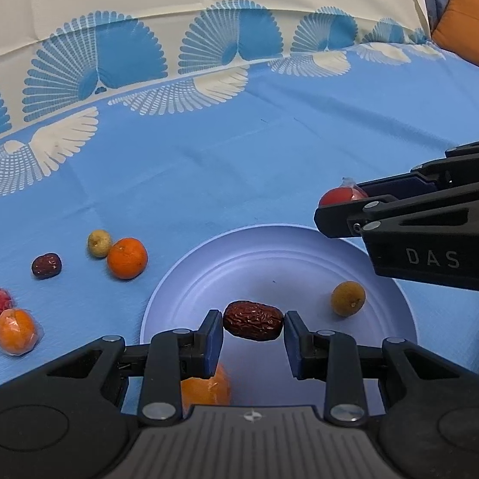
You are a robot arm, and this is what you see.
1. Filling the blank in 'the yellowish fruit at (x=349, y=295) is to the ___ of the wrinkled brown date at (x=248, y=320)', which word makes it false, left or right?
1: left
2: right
1
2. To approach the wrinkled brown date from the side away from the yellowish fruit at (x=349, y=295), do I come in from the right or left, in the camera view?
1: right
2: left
2
